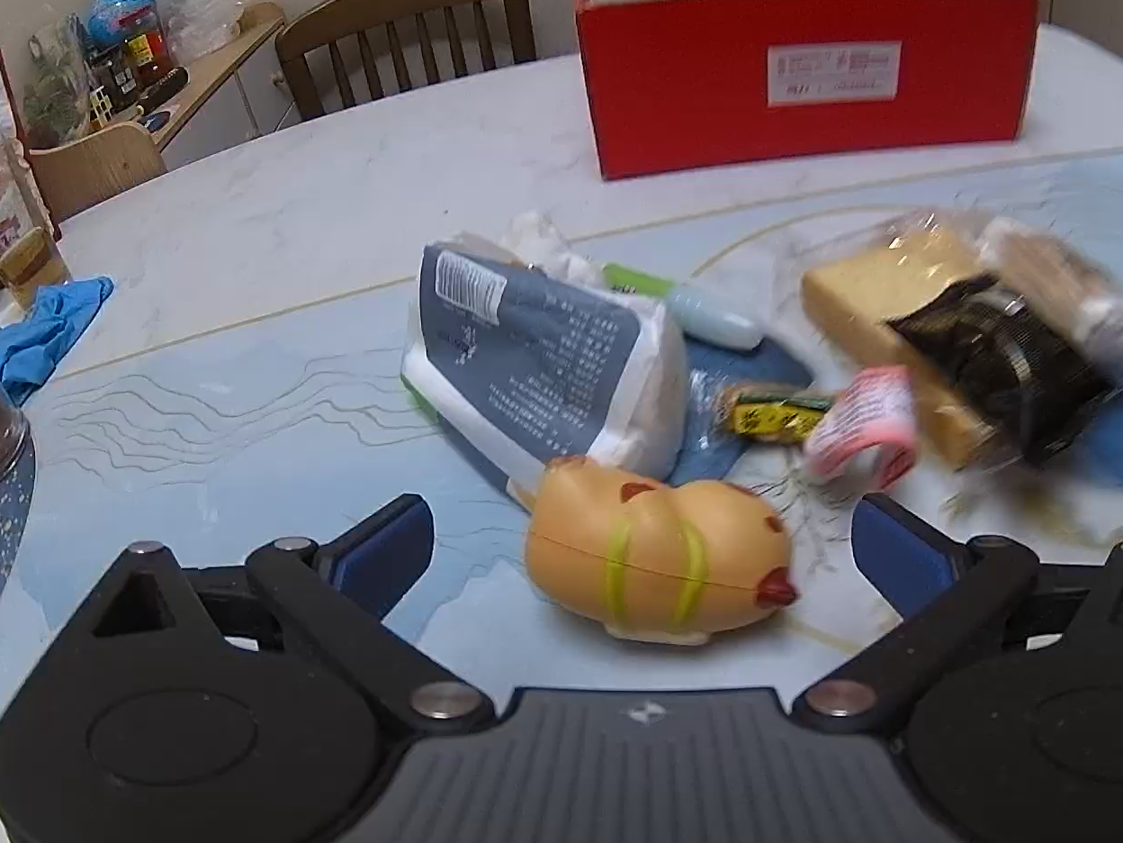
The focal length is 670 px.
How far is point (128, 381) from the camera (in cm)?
32.4
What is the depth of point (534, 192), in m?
0.406
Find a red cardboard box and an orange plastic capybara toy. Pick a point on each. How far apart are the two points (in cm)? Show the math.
Red cardboard box: pixel (723, 46), depth ≈ 34.4 cm
Orange plastic capybara toy: pixel (649, 558), depth ≈ 17.0 cm
Difference in the image plane ≈ 22.3 cm
Depth difference = 34.4 − 17.0 = 17.4 cm
Total distance = √(difference in the image plane² + depth difference²) = √(22.3² + 17.4²) = 28.3 cm
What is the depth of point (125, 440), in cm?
28.6
